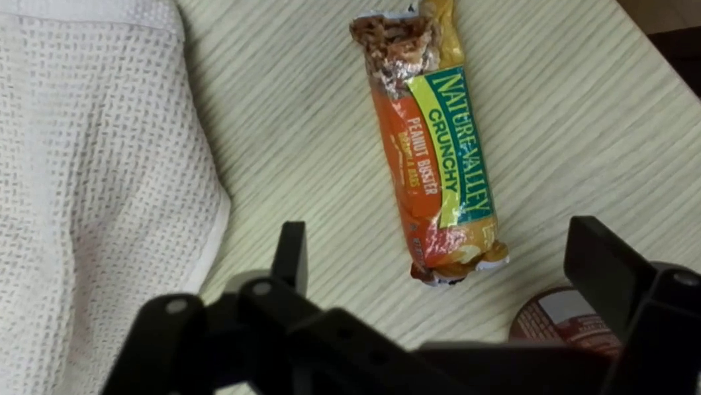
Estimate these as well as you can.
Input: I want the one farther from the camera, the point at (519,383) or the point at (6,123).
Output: point at (6,123)
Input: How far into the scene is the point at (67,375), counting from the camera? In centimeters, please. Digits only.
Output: 24
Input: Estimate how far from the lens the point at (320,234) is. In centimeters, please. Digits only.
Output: 24
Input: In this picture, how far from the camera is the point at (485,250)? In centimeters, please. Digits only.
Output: 22
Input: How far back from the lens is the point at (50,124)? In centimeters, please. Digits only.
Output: 21
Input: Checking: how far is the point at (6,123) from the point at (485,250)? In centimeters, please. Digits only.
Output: 23
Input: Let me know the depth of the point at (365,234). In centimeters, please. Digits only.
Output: 24
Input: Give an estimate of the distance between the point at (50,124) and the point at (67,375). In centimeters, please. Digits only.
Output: 12
